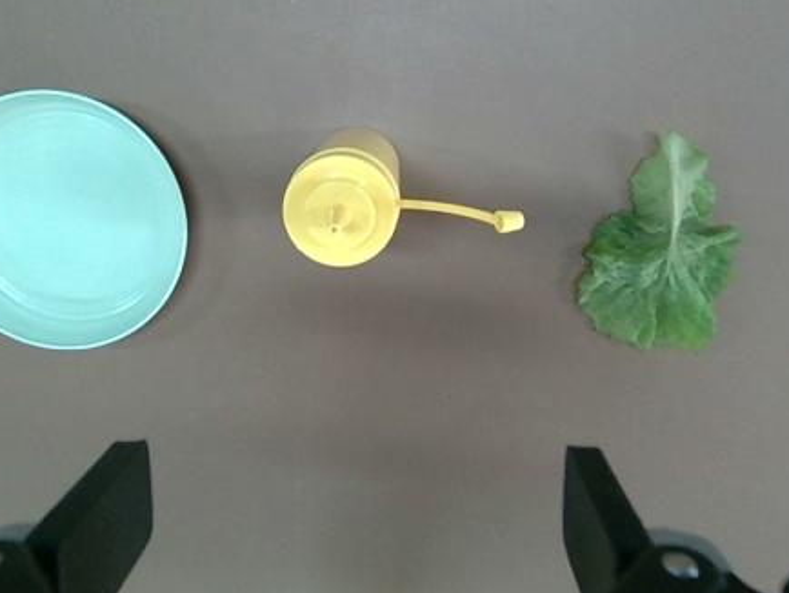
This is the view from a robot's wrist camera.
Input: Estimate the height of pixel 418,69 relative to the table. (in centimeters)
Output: Approximately 0.0 cm.
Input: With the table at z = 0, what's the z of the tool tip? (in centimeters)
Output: Approximately 38.3 cm.
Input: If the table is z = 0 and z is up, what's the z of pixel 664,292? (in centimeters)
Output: Approximately 1.7 cm.
